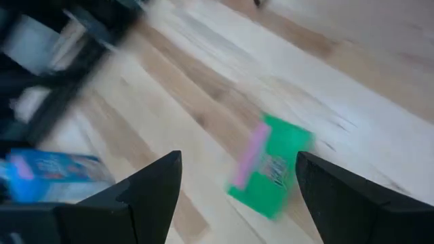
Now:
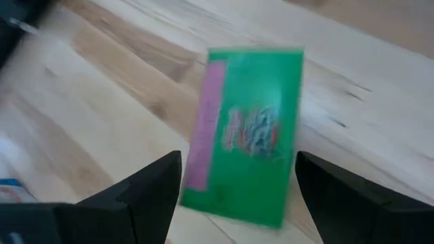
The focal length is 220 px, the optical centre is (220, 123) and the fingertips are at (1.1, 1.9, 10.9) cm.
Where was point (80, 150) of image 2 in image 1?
[142, 141]
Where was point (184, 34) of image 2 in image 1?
[225, 67]
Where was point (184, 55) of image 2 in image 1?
[224, 83]
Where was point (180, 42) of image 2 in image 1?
[222, 72]
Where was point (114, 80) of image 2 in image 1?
[170, 93]
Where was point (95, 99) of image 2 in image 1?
[156, 106]
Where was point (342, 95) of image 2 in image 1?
[333, 126]
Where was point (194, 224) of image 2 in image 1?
[221, 203]
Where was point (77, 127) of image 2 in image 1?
[141, 124]
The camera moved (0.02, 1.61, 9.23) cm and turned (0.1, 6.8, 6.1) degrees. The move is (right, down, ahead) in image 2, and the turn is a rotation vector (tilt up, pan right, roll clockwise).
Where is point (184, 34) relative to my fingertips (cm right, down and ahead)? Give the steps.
In image 1: (225, 67)
Lens distortion: small
With the camera's turn undone = (225, 67) rotated by (-0.1, -6.8, -6.1) degrees = (193, 68)
Shift in y = 68 - 34 = 34 px
Pixels from centre = 68 - 123 = -55 px
Depth = (focal length * move down - pixels from centre * move ahead) / shift = (220 * 1.61 - (-55) * 9.23) / 34 = (354.2 - (-507.65)) / 34 = 861.85 / 34 = 25.3 cm
Right of the camera = (x - centre x) * depth / focal length = (184 - 220) * 25.3 / 220 = -4.1 cm
Down from the camera = (y - centre y) * depth / focal length = (34 - 123) * 25.3 / 220 = -10.2 cm
Offset = (right, down, depth) - fingertips = (-4.1, -10.2, 25.3) - (1.1, 1.9, 10.9) = (-5.2, -12.1, 14.4) cm
Would closing now pinch that exact spot? no
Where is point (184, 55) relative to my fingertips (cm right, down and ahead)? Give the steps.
In image 1: (224, 83)
Lens distortion: small
With the camera's turn undone = (224, 83) rotated by (-0.1, -6.8, -6.1) degrees = (194, 84)
Shift in y = 84 - 55 = 29 px
Pixels from centre = 84 - 123 = -39 px
Depth = (focal length * move down - pixels from centre * move ahead) / shift = (220 * 1.61 - (-39) * 9.23) / 29 = (354.2 - (-359.97)) / 29 = 714.17 / 29 = 24.6 cm
Right of the camera = (x - centre x) * depth / focal length = (184 - 220) * 24.6 / 220 = -4.0 cm
Down from the camera = (y - centre y) * depth / focal length = (55 - 123) * 24.6 / 220 = -7.6 cm
Offset = (right, down, depth) - fingertips = (-4.0, -7.6, 24.6) - (1.1, 1.9, 10.9) = (-5.1, -9.5, 13.7) cm
Would closing now pinch that exact spot? no
